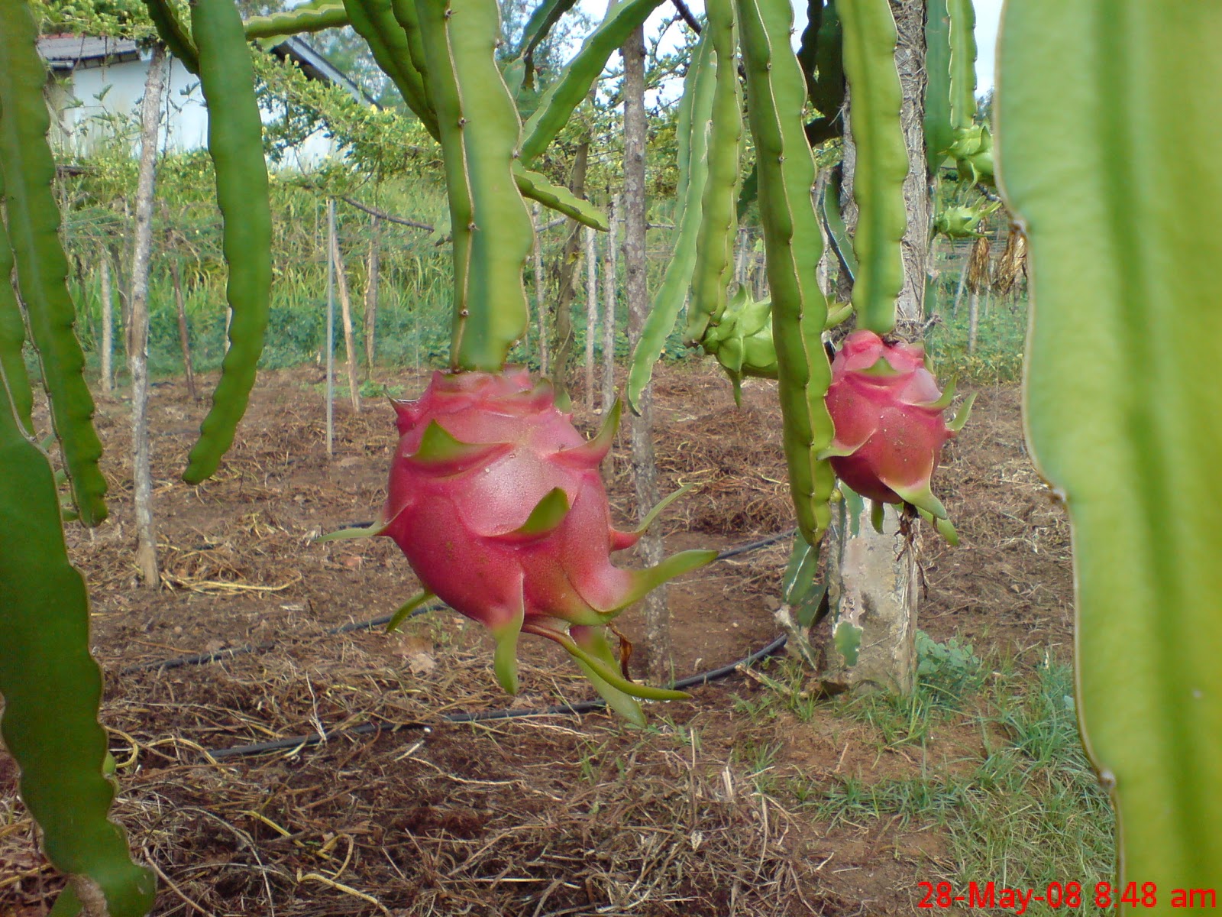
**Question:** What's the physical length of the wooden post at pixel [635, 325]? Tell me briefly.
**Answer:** My estimate is 1.85 m.

